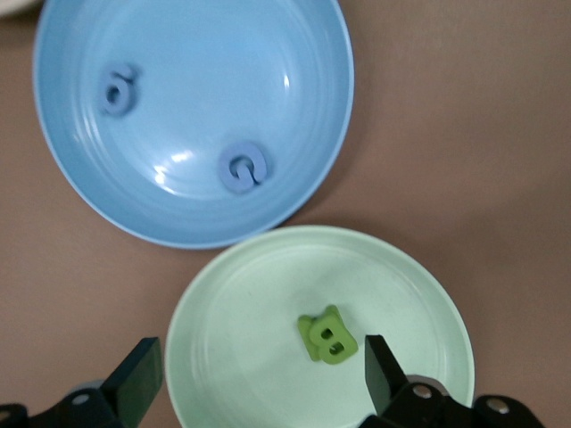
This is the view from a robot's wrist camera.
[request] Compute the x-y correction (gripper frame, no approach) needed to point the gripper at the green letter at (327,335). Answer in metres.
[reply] It's 0.038 metres right and 0.027 metres down in the gripper's frame.
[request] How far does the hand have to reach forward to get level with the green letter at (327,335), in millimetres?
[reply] 60 millimetres ahead.
